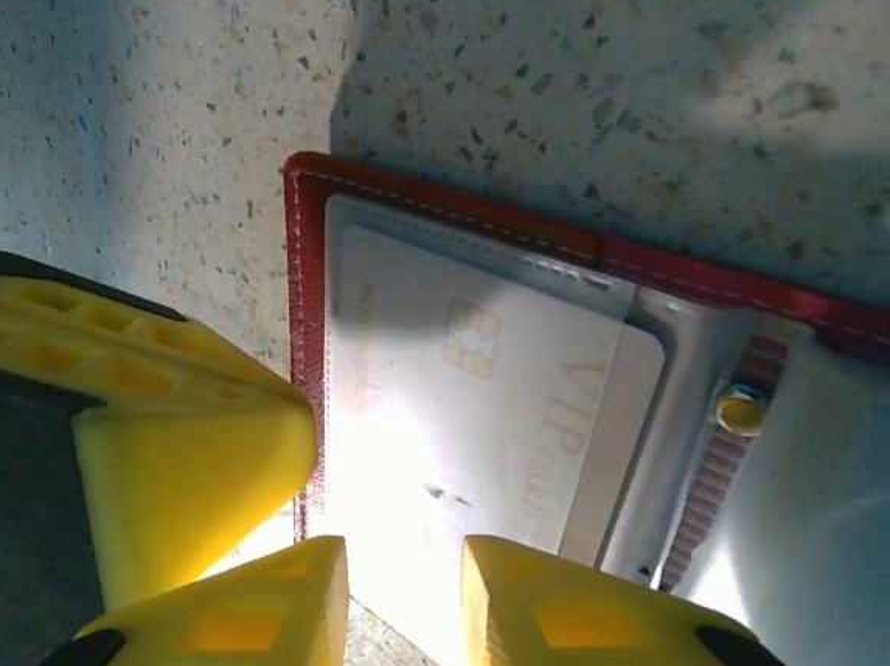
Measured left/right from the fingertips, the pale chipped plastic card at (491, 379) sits 0.5 inches right.
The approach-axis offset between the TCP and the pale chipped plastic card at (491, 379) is 0.5 inches.
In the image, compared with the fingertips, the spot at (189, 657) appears lower.
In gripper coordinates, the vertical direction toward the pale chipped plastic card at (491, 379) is up.
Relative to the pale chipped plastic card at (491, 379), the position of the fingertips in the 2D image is lower.
